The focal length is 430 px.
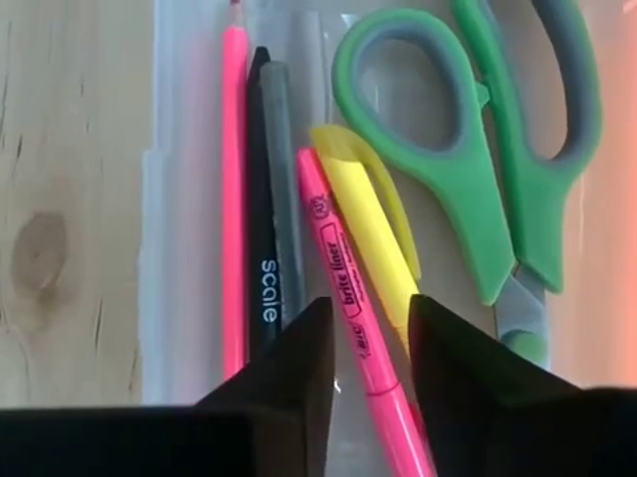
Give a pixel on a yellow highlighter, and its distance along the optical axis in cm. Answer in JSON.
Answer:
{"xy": [376, 227], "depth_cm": 12.3}

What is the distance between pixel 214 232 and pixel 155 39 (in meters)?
0.07

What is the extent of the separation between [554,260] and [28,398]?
16.9 centimetres

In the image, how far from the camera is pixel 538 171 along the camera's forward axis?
12.2cm

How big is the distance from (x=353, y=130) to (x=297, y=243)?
0.121 ft

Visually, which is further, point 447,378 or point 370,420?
point 370,420

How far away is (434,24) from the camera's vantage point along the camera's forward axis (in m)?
0.12

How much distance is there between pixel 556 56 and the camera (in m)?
0.13

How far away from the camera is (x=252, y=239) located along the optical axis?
0.419 ft

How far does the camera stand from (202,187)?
136 millimetres

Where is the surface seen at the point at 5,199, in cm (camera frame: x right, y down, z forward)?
(-10.0, -1.3, 13.8)

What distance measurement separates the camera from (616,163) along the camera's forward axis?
126 millimetres

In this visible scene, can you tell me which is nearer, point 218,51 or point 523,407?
point 523,407

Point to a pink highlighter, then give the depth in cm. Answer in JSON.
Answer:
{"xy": [347, 305], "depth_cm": 12.6}

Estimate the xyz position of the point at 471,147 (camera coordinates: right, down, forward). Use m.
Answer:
(0.044, -0.026, 0.121)

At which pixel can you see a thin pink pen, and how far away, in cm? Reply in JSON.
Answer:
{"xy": [235, 199], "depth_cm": 12.9}

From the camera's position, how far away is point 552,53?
0.13m

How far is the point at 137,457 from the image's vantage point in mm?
36

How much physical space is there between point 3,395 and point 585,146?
0.643 feet

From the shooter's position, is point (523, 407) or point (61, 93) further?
point (61, 93)
